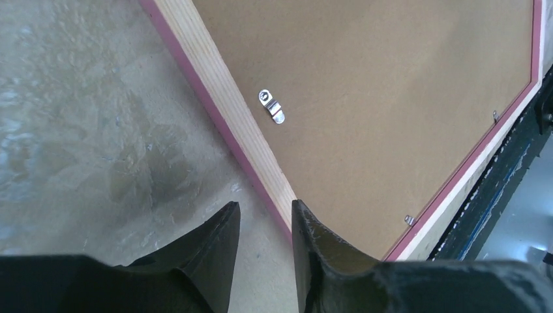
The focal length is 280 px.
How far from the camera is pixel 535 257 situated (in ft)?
2.184

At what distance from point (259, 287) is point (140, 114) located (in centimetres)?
14.5

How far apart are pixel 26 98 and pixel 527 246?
2.750ft

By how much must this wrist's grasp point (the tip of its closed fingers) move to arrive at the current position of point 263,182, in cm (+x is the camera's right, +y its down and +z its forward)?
(-0.2, -1.1, 2.0)

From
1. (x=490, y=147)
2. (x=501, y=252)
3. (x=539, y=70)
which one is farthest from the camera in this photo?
(x=501, y=252)

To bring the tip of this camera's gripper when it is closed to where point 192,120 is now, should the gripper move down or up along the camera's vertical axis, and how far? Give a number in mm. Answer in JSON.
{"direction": "up", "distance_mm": 46}

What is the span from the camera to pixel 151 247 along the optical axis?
15.4 cm

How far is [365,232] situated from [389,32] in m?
0.167

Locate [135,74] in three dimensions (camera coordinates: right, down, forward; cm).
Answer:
(-6.9, -4.1, 13.2)

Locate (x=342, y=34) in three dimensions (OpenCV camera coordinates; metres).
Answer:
(0.041, -0.083, 0.186)

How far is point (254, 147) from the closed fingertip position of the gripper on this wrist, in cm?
3.4

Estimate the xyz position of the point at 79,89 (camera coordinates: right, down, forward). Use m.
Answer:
(-0.088, -0.031, 0.122)

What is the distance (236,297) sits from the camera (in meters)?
0.196

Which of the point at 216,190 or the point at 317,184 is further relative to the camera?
the point at 317,184

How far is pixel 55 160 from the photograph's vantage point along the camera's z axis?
4.81 inches

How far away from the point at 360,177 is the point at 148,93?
168mm

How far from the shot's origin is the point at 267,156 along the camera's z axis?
165 millimetres

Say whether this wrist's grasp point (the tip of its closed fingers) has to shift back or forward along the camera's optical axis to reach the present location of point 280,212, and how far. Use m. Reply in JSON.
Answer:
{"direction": "forward", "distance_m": 0.034}

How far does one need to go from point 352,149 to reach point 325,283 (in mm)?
167

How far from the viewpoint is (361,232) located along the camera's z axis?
0.248 meters

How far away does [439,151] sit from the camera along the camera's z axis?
0.295m

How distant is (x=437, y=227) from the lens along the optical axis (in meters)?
0.354

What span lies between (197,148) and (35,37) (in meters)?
0.081

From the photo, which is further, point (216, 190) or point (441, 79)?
point (441, 79)

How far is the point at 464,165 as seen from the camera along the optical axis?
1.077 feet

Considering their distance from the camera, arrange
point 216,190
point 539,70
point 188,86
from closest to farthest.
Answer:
point 188,86 → point 216,190 → point 539,70

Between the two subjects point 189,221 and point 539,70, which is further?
point 539,70
